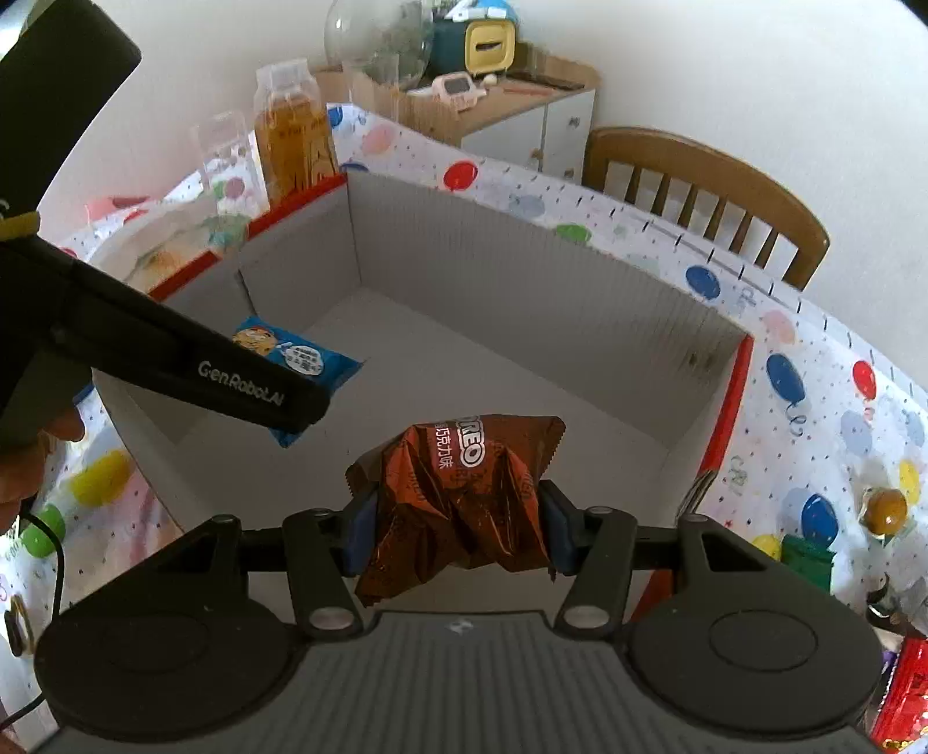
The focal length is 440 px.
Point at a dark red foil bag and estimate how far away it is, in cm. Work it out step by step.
Location: (459, 482)
Edges: (447, 421), (468, 567)
Apparent size = sqrt((468 - 447)^2 + (567 - 421)^2) = 148 px
Physical size ≈ 4.8 cm
Distance from the camera = focal length * physical size / apparent size = 440 * 4.8 / 148 = 14.3 cm
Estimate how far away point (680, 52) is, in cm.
66.2
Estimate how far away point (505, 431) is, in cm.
14.0
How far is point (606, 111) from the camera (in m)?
0.881
